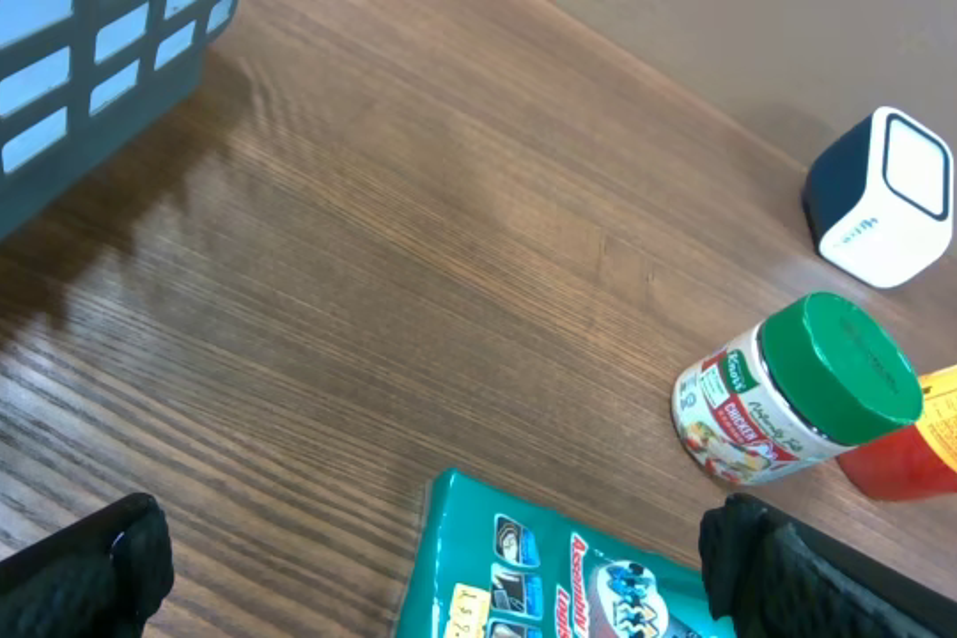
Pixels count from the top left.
Question: how far up or down should you move the gripper, in its own frame, to line up on the green plastic bag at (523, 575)?
A: up by 3.7 inches
B: down by 3.7 inches
Answer: B: down by 3.7 inches

Question: Compute the lateral displacement of the green plastic bag from the center of the fingertips.
A: left by 1.1 inches
B: right by 1.1 inches
Answer: B: right by 1.1 inches

Question: Along the gripper's pointing direction, how far is the fingertip plane from the jar at (803, 390)?
A: 1.9 inches
B: 5.1 inches
C: 8.5 inches
D: 3.1 inches
Answer: B: 5.1 inches

Question: How much does the wrist need to advance for the fingertips to be even with the green plastic bag?
A: 4.6 inches
B: 2.7 inches
Answer: B: 2.7 inches

Question: Is the jar at (803, 390) positioned to the left or right of the gripper in this frame?
A: right
B: left
Answer: A: right

